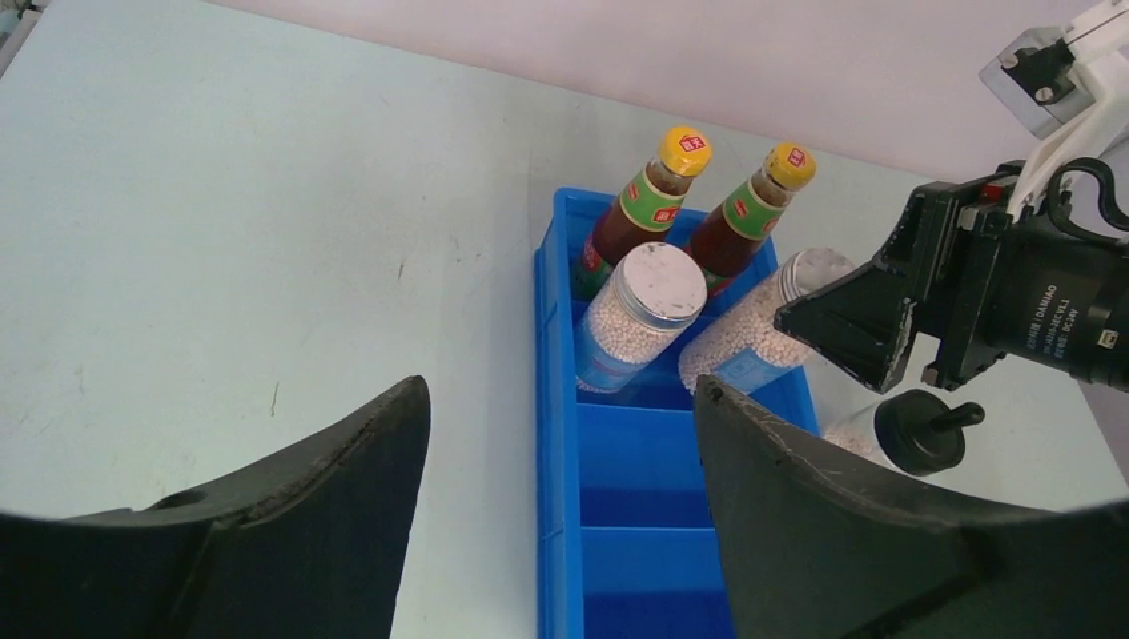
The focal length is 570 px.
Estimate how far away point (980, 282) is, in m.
0.243
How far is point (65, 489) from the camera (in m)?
0.339
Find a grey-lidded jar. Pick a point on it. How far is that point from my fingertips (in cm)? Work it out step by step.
Where the fingertips would meet: at (561, 390), depth ≈ 14.9 cm
Grey-lidded jar: at (649, 302), depth ≈ 33.8 cm
Ahead = object depth − fingertip depth = 33.8 − 14.9 = 18.9 cm
Right of the fingertips ≈ 5.0 cm
Down from the fingertips ≈ -2.9 cm
Distance = √(ahead² + right² + down²) = √(18.9² + 5.0² + (-2.9)²) = 19.8 cm
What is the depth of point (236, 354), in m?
0.404
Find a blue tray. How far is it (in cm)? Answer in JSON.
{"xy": [629, 566], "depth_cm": 41.3}
